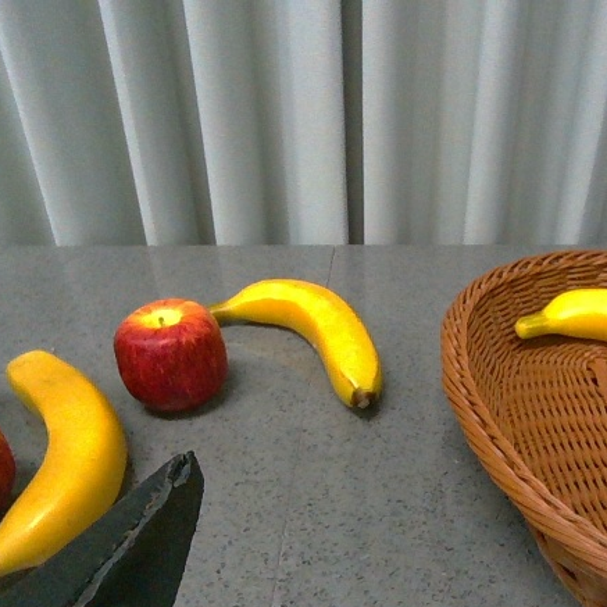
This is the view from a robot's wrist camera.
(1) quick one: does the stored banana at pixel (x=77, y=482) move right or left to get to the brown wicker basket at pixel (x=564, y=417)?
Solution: right
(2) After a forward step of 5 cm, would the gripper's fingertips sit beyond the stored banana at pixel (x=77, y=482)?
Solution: no
